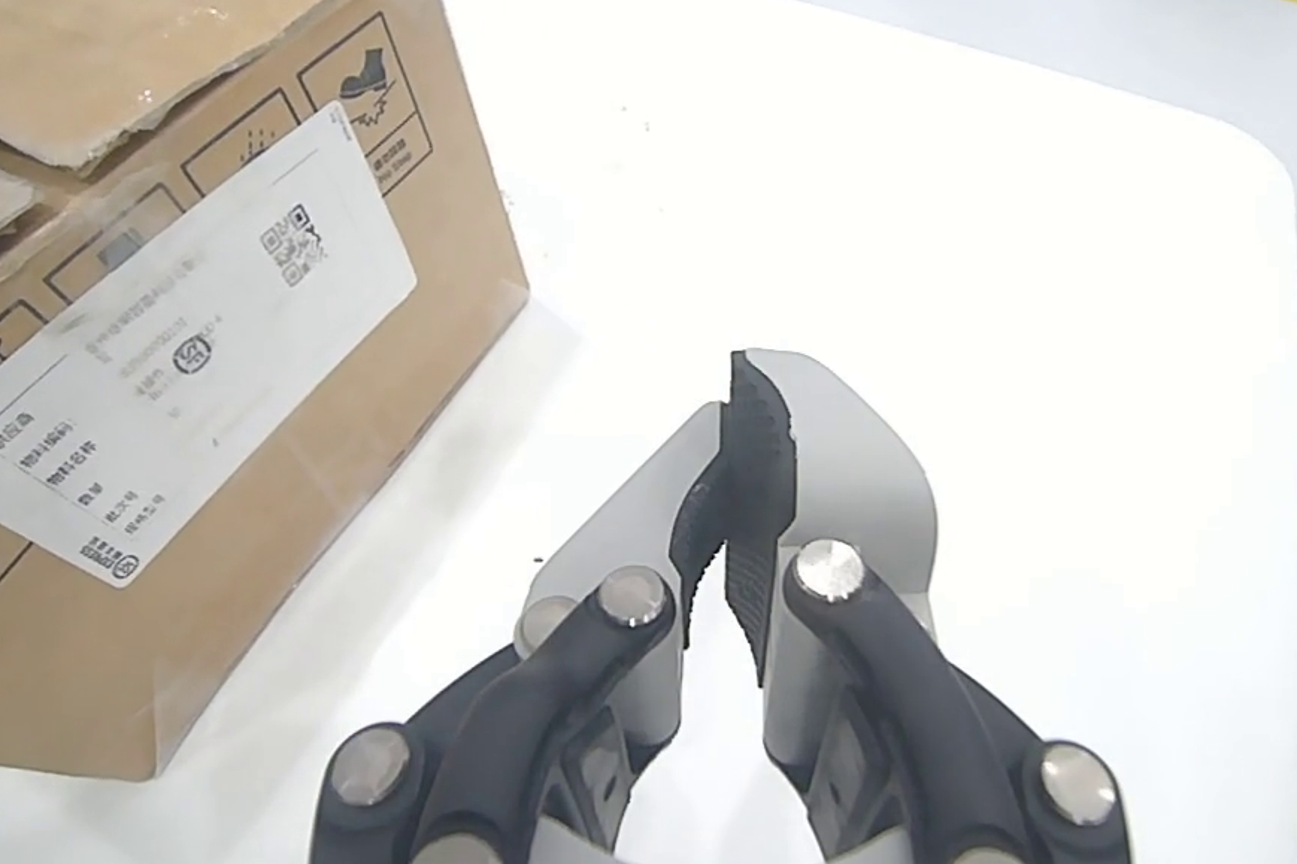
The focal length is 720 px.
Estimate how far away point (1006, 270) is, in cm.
35.6
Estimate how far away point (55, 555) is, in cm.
17.2
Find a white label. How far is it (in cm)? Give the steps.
Location: (158, 336)
Endpoints: (5, 525), (381, 198)
Span in the image = √((381 - 5)² + (525 - 198)²) = 498 px
Physical span ≈ 12.7 cm
Depth = focal length × physical span / span in the image = 720 × 12.7 / 498 = 18.4 cm
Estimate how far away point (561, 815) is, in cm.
7.3
